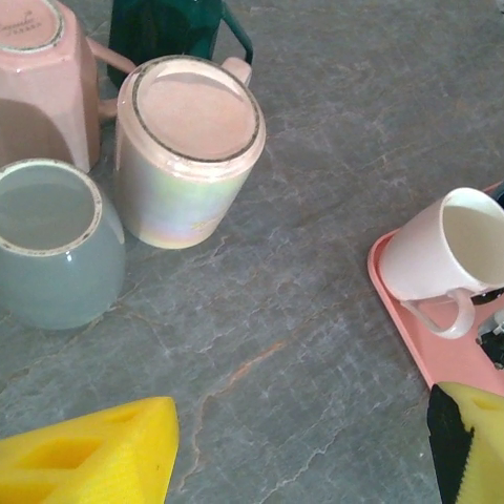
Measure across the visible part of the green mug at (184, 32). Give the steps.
Physical size ≈ 10.1 cm
Edges: (110, 32), (244, 32)
Size in the image = 244 - 110 = 134 px
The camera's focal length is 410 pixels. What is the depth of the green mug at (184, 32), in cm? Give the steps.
Depth = focal length × physical size / size in the image = 410 × 10.1 / 134 = 30.9 cm
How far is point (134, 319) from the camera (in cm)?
29.1
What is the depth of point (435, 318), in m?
0.383
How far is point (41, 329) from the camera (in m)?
0.266
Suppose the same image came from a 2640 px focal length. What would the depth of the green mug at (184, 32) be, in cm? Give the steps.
Depth = focal length × physical size / size in the image = 2640 × 10.1 / 134 = 199.0 cm
